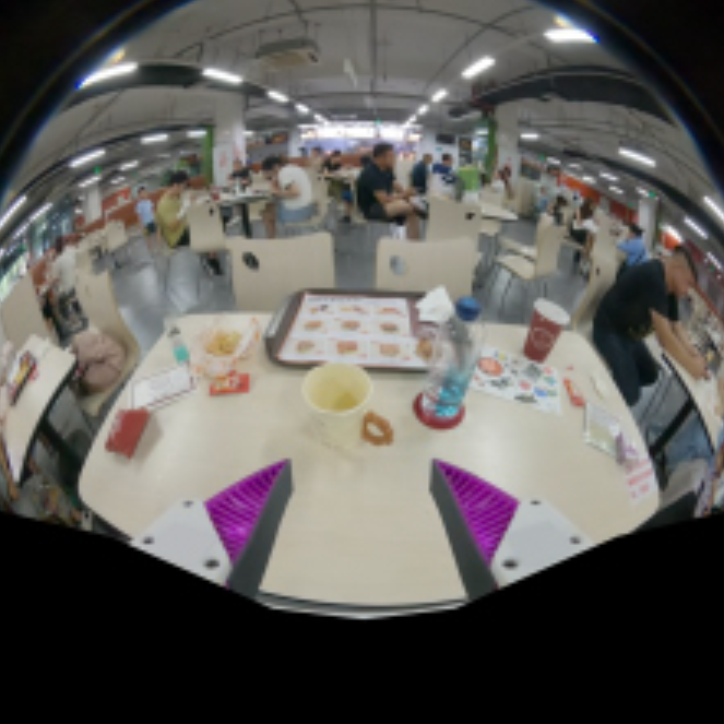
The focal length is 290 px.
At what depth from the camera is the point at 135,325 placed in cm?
211.6

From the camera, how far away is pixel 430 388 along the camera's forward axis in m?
0.414

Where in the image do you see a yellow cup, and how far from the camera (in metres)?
(335, 398), 0.433 metres

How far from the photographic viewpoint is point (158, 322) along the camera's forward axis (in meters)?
2.154

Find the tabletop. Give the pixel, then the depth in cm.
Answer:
(342, 535), 31.4 cm

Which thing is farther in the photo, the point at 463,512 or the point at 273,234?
the point at 273,234

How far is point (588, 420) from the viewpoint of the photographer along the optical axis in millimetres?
432

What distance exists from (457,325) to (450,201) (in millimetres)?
1593

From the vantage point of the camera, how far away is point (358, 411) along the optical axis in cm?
34.6

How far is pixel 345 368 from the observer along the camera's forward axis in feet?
1.328

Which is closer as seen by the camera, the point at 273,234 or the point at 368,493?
the point at 368,493

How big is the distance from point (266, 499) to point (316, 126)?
7874 millimetres

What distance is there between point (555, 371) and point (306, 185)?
267.0 cm

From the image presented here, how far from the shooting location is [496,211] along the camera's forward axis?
6.447ft

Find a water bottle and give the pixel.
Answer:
[447, 365]

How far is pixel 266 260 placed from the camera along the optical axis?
0.848 meters

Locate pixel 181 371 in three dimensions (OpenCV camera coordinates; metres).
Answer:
(-0.382, 0.022, 0.520)

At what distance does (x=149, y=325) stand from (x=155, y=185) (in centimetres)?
560.0

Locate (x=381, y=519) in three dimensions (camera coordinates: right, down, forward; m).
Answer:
(0.025, 0.205, 0.332)

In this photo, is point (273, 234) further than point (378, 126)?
No
